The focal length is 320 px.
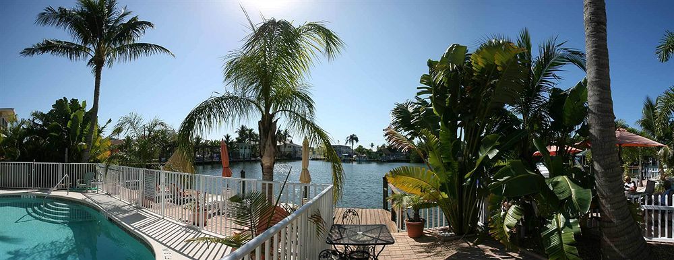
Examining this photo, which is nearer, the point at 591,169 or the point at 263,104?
the point at 591,169

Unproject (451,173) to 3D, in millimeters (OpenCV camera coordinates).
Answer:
(2118, 801, 5832)

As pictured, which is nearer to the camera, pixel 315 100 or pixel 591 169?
pixel 591 169

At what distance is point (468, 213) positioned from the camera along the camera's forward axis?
6078 millimetres

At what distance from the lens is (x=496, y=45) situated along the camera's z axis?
17.7ft

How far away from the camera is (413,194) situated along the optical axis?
22.7 ft

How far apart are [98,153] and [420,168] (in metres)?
17.8

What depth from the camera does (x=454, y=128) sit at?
6145 mm

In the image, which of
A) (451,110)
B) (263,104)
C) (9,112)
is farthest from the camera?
(9,112)

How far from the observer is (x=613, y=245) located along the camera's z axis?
3.92m

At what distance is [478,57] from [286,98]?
3991mm

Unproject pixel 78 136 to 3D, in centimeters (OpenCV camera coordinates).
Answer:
(-1260, 31, 1543)

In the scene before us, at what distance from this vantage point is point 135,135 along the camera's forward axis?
16.2 metres

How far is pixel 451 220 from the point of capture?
623cm

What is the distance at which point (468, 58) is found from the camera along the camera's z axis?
6.41m

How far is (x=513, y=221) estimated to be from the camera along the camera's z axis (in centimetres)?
473

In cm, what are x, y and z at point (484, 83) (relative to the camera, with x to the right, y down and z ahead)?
(273, -87, 586)

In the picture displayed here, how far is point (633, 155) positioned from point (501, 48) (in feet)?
81.6

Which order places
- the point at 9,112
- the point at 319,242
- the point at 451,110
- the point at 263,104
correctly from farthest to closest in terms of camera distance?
1. the point at 9,112
2. the point at 263,104
3. the point at 451,110
4. the point at 319,242

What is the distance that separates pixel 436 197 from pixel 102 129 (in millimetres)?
18876

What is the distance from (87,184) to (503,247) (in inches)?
572

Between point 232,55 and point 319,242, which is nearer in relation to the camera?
point 319,242

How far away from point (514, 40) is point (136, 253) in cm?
851
